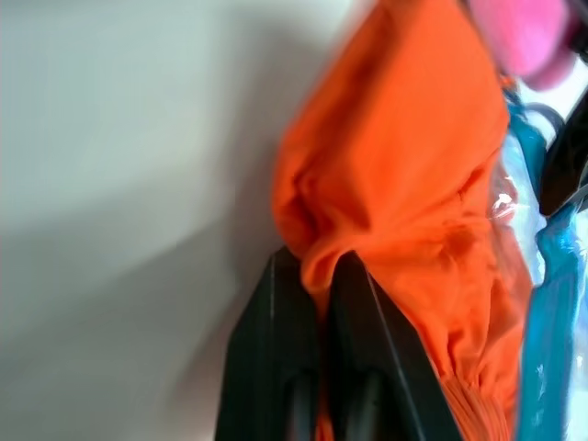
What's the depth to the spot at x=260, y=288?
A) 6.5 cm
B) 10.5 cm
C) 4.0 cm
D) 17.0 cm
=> A
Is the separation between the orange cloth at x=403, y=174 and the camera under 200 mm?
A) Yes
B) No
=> A
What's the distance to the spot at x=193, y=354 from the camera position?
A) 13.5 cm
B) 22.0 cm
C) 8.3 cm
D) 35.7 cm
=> C
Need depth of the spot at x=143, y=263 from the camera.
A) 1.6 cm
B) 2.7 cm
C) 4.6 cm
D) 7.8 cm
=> D
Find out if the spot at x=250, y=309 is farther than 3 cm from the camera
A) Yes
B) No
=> A
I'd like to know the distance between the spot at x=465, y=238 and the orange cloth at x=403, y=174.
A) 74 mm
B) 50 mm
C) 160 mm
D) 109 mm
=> B
